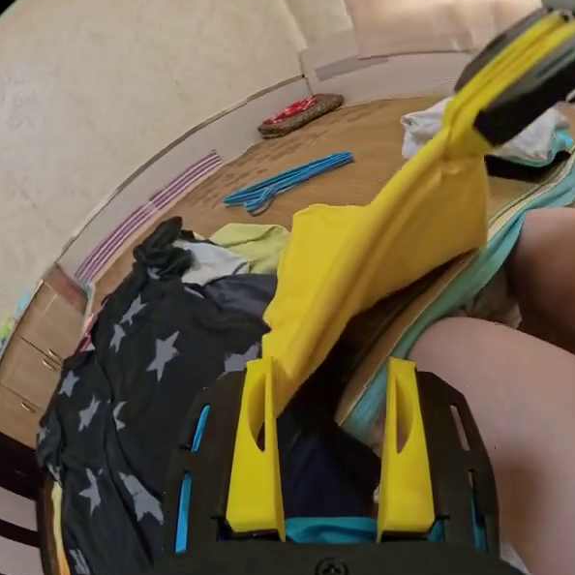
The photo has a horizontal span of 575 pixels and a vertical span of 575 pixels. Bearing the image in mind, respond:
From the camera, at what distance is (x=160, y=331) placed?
427 millimetres

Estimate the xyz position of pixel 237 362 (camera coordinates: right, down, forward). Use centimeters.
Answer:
(-6.0, 8.4, 31.0)

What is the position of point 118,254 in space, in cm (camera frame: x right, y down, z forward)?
(-121.6, -30.1, 183.3)

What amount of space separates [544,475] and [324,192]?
2.369 ft

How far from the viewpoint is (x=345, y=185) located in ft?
2.254

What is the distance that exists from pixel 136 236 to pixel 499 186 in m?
2.077

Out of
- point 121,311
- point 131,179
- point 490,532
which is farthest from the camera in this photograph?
point 131,179

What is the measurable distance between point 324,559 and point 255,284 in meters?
0.413

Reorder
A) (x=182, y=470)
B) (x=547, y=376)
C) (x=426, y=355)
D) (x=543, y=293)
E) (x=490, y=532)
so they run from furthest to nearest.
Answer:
(x=543, y=293)
(x=426, y=355)
(x=547, y=376)
(x=182, y=470)
(x=490, y=532)

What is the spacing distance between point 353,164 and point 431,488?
2.881ft

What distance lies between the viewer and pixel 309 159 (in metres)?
1.068

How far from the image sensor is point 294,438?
0.215 m

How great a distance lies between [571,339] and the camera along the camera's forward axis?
0.714 ft

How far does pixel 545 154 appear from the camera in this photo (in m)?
0.316

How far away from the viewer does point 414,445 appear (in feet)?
0.212

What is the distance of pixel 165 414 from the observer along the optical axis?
309 mm

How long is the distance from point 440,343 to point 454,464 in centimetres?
16.3

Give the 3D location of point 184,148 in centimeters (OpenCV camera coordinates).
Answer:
(-77.3, -104.1, 188.9)

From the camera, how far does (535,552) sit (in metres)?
0.057

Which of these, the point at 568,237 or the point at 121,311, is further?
the point at 121,311

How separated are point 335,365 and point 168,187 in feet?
6.762

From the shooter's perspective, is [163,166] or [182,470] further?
[163,166]

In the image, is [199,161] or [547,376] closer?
[547,376]
